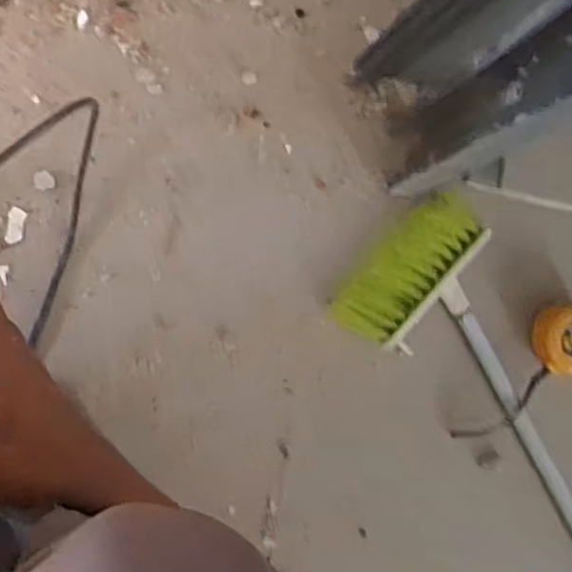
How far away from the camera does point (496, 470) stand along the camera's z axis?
733 millimetres

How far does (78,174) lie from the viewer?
0.592m

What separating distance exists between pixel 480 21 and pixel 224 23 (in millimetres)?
243

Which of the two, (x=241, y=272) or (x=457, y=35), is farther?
(x=241, y=272)

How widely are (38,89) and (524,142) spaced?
2.117 ft

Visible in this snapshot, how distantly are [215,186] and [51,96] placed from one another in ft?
0.575

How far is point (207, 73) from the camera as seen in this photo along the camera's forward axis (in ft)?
2.067

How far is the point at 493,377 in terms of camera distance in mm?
715

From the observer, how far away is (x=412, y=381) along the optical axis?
705mm

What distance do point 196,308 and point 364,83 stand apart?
0.914ft

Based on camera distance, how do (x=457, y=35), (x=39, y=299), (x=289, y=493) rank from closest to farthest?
1. (x=457, y=35)
2. (x=39, y=299)
3. (x=289, y=493)

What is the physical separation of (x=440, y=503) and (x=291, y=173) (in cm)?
35.0

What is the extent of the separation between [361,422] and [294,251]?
0.179 meters

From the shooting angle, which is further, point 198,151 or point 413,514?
point 413,514

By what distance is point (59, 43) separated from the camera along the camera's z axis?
59.4 centimetres

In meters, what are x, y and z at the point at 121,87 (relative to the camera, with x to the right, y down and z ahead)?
(-0.154, -0.187, 0.612)

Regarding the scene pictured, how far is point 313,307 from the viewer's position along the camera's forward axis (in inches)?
26.63

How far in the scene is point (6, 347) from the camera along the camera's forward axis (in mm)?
320

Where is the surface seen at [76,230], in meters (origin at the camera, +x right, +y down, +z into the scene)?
(-0.191, -0.051, 0.604)

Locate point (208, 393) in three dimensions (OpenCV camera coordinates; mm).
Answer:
(-74, 98, 651)

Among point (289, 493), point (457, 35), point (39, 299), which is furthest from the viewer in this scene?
point (289, 493)

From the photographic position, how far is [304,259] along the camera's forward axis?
2.202 ft

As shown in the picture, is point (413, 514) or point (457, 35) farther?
point (413, 514)
